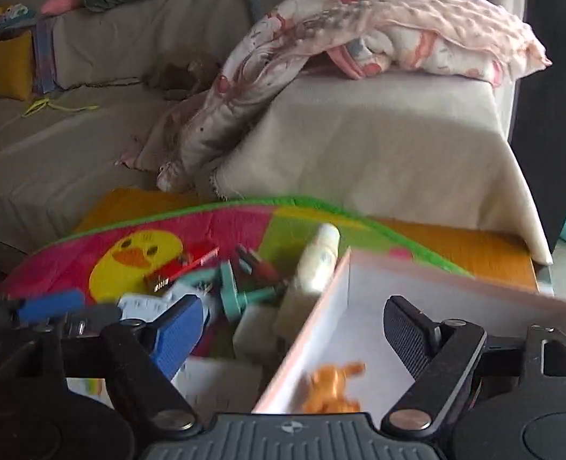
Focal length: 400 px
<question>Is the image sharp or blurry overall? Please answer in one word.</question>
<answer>Blurry</answer>
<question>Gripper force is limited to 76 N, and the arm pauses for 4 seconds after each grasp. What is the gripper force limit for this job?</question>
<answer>76 N</answer>
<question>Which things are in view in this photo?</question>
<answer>The view includes a sofa, draped fabric, a colourful mat, an open white container with a small orange figure inside, several small items on the mat, and dark gripper parts.</answer>
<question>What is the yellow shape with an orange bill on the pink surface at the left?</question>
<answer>It is a picture of a yellow duck's face.</answer>
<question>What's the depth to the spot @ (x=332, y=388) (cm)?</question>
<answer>24.9cm</answer>
